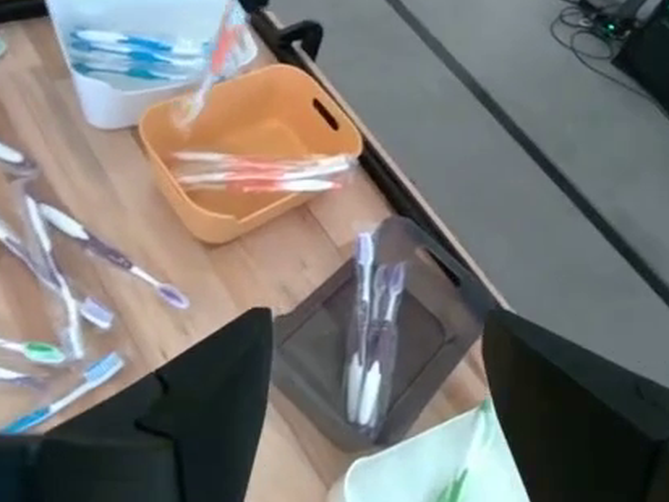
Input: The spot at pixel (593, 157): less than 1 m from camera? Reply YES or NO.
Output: NO
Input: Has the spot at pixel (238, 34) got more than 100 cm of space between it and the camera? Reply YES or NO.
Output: NO
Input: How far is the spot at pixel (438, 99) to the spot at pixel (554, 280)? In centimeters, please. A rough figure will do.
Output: 85 cm
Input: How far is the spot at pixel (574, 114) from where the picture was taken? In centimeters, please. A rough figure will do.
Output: 234 cm
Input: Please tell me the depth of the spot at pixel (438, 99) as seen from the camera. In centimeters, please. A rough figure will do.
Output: 213 cm
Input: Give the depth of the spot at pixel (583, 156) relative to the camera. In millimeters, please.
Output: 2205 mm
